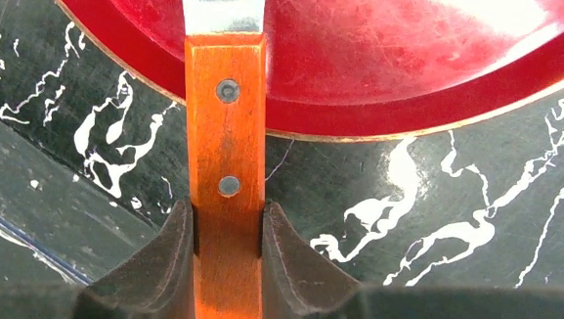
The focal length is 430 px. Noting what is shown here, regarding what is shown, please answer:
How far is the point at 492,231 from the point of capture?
0.215m

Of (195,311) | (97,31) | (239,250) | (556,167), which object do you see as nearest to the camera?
(195,311)

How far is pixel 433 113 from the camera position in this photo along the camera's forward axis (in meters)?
0.181

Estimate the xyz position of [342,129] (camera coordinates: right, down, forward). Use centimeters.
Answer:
(2.5, -1.3, 18.3)

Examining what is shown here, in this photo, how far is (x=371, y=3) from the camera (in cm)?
18.3

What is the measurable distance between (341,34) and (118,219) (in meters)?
0.162

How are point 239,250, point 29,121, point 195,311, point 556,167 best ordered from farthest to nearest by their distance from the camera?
1. point 29,121
2. point 556,167
3. point 239,250
4. point 195,311

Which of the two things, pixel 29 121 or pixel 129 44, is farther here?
pixel 29 121

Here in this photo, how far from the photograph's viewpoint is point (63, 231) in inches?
9.87

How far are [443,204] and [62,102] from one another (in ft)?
0.670

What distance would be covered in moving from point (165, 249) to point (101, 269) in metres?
0.190

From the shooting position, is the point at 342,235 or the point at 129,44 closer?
the point at 129,44

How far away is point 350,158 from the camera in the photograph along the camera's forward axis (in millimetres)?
211

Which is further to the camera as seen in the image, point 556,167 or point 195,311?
point 556,167

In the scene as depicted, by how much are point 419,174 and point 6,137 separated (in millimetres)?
230

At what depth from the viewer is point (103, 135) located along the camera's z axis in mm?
223

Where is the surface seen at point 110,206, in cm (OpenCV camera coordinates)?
(-10.1, 2.8, 24.1)

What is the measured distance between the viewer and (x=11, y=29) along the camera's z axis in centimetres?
20.9

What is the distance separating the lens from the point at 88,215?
9.63 inches

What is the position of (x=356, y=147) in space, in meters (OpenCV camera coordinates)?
(0.035, -0.006, 0.209)

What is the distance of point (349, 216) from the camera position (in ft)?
0.727

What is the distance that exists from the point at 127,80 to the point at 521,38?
7.06 inches

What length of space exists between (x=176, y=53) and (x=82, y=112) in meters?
0.066
